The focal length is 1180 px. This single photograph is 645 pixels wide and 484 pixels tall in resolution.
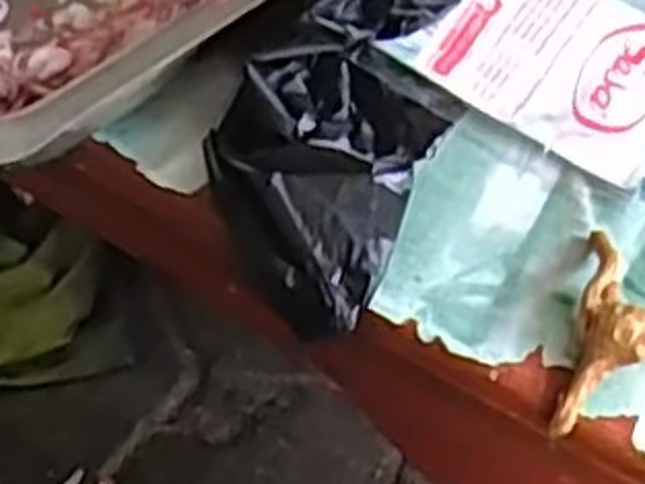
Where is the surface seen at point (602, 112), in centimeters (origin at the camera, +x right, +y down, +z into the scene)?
(10.6, -4.9, 44.3)

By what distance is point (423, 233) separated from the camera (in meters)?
0.42

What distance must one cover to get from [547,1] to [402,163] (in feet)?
0.32

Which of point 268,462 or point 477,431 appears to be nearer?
point 477,431

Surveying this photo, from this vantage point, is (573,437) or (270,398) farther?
(270,398)

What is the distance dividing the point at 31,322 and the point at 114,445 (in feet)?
0.31

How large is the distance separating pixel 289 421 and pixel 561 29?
0.38 m

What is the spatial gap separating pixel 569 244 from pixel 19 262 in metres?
0.41

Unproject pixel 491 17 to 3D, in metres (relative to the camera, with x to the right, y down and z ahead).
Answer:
(0.065, -0.087, 0.454)

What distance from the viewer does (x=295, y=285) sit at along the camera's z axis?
0.39 m

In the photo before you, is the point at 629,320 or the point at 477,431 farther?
the point at 477,431

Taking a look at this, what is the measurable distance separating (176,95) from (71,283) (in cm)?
32.7

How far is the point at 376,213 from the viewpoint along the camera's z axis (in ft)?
1.33

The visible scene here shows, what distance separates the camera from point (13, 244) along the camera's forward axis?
0.72 metres

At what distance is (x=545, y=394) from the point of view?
1.258 feet

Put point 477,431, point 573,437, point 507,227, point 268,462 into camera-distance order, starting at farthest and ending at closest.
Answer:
point 268,462
point 477,431
point 507,227
point 573,437

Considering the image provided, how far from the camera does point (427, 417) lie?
0.47 meters

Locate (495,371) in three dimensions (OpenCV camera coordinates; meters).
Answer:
(0.057, 0.043, 0.387)

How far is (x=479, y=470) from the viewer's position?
0.47 meters

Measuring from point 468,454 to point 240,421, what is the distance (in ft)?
1.03

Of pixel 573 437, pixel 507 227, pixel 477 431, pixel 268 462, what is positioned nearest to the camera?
pixel 573 437

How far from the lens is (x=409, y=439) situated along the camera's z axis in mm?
488

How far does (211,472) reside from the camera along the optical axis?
0.73 meters
